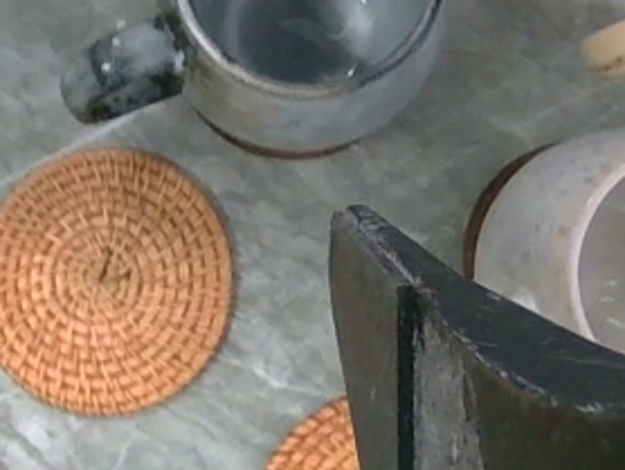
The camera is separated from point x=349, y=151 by 0.344m.
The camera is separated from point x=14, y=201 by 0.330m.
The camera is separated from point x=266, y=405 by 0.340m.
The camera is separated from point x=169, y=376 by 0.333m.
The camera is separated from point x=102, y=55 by 0.255m.
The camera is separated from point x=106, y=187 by 0.332m.
